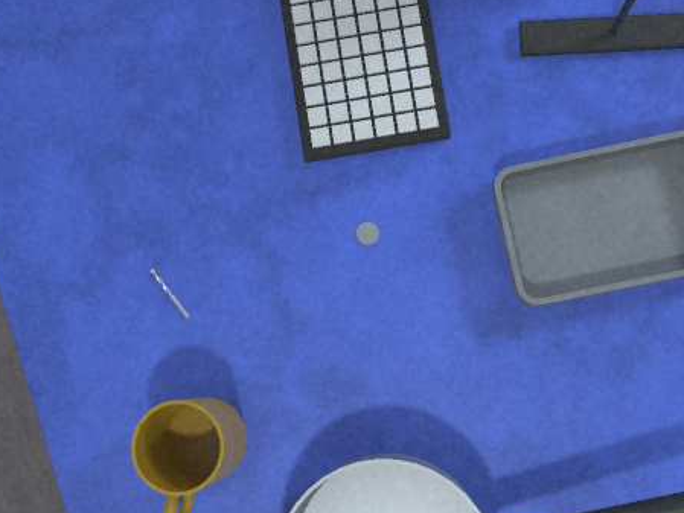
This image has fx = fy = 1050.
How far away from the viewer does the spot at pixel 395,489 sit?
88.8 cm
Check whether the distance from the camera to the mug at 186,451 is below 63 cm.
no
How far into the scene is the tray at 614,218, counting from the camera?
90.0 cm
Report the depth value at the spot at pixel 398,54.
91.8 cm
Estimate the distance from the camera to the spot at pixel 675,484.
87.5 cm
